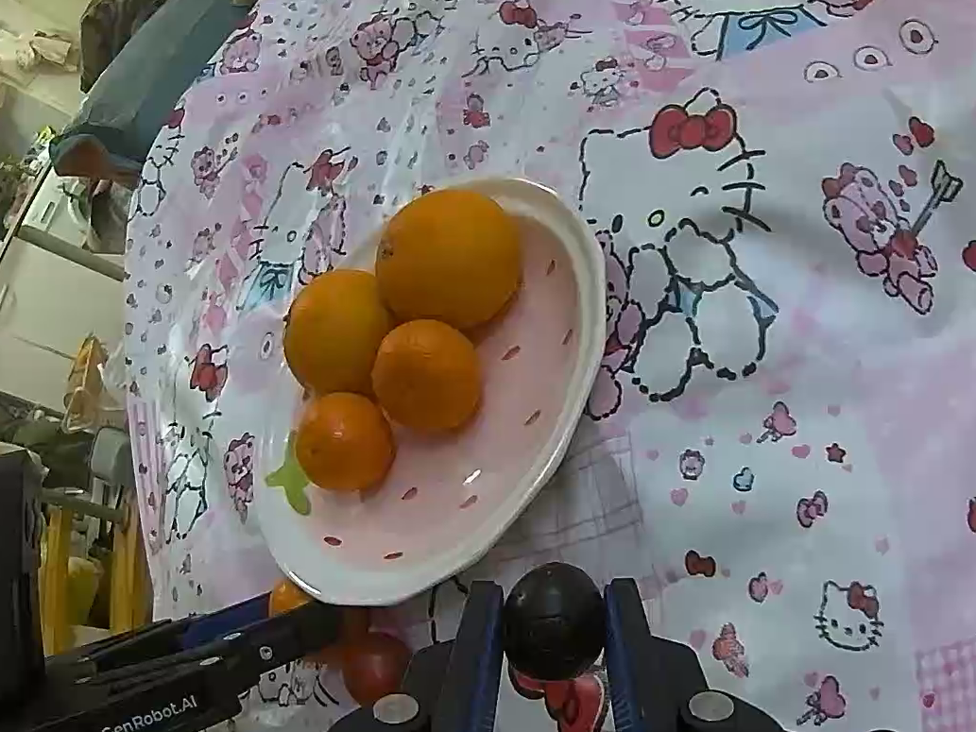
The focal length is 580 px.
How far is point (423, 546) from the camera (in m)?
0.215
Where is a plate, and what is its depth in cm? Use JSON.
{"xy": [458, 490], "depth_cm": 22.6}
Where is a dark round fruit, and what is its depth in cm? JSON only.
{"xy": [553, 614], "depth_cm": 11.2}
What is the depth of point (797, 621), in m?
0.137
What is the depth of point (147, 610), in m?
1.211
